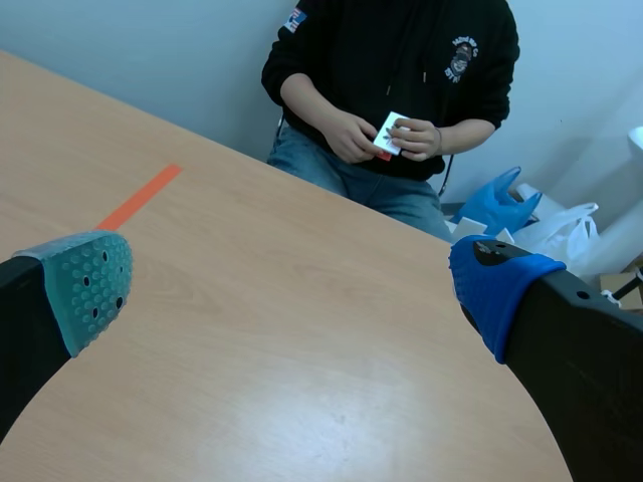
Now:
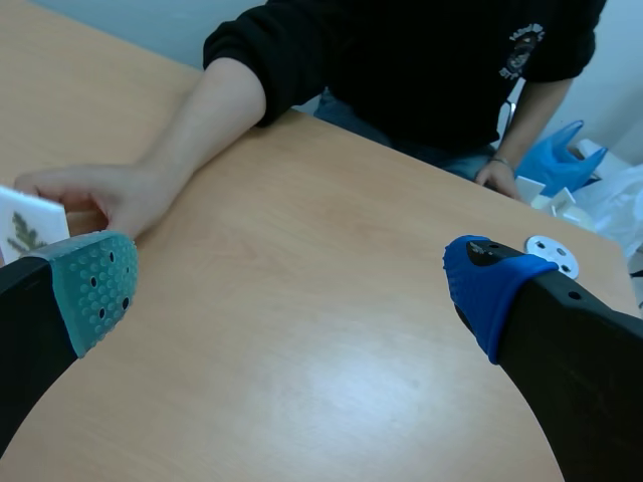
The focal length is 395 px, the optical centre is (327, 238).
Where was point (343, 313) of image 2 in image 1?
[275, 351]
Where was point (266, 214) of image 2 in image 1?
[205, 254]
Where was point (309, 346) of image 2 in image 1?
[239, 385]
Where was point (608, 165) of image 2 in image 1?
[545, 207]
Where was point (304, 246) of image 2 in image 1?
[241, 286]
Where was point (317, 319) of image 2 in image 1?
[249, 358]
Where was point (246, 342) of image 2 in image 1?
[175, 382]
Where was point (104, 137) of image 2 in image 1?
[45, 176]
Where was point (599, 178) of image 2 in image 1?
[537, 219]
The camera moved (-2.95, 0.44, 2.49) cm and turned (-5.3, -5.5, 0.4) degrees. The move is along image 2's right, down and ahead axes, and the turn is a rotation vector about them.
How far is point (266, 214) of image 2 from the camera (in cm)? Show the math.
Same point in image 1: (205, 254)
Lens distortion: small
Corrected for the turn = (205, 254) rotated by (5.3, 5.5, -0.4) degrees = (245, 218)
Shift in x = 245 - 266 = -21 px
Pixels from centre = 245 - 327 = -82 px
Depth = (focal length * move right - pixels from centre * move ahead) / shift = (395 * (-2.95) - (-82) * 2.49) / (-21) = (-1165.25 - (-204.18)) / (-21) = -961.07 / (-21) = 45.8 cm
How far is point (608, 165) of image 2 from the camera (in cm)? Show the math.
Same point in image 1: (545, 207)
Lens distortion: small
Corrected for the turn = (545, 207) rotated by (5.3, 5.5, -0.4) degrees = (600, 165)
Shift in x = 600 - 608 = -8 px, too small to triangulate
Estimated depth: about 177.6 cm
